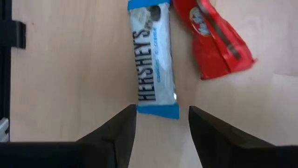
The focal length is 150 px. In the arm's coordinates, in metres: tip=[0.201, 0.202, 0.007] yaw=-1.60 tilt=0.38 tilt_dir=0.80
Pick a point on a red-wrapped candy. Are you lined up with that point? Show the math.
Red-wrapped candy: pixel (212, 39)
Going straight down, the gripper lands at: (164, 109)
Error right in the image ≈ 0.031 m
Error up in the image ≈ 0.049 m
Image right, in the arm's axes = (cos(yaw), sin(yaw)) = (cos(-1.60), sin(-1.60)) = (-0.029, -1.000)
Image up, in the arm's axes = (-sin(yaw), cos(yaw)) = (1.000, -0.029)
Move = error right · image right + error up · image up = 0.031 · (-0.029, -1.000) + 0.049 · (1.000, -0.029) = (0.048, -0.032) m
Target = tip + move = (0.201, 0.202) + (0.048, -0.032) = (0.249, 0.170) m
Distance to move = √(0.048² + (-0.032)²) = 0.058 m
Lined up (within 0.02 m)? 0.058 ≥ 0.02, so no
